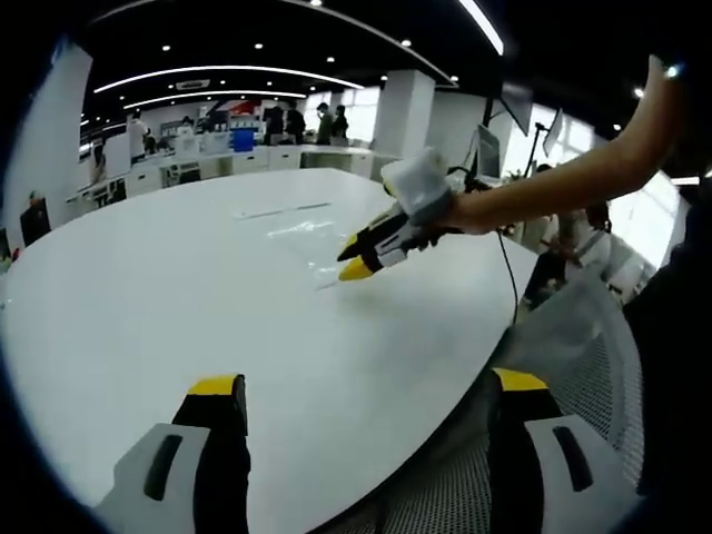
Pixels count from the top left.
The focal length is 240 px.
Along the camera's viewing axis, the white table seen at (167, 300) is 0.26 m out.
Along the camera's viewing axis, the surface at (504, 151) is 3.56 m out.
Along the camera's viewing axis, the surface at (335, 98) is 5.54 m out.
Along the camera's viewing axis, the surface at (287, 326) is 0.28 m out.
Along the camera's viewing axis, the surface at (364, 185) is 1.03 m out.
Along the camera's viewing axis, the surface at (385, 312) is 0.33 m out.
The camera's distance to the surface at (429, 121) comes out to 4.52 m.
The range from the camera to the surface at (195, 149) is 1.68 m.
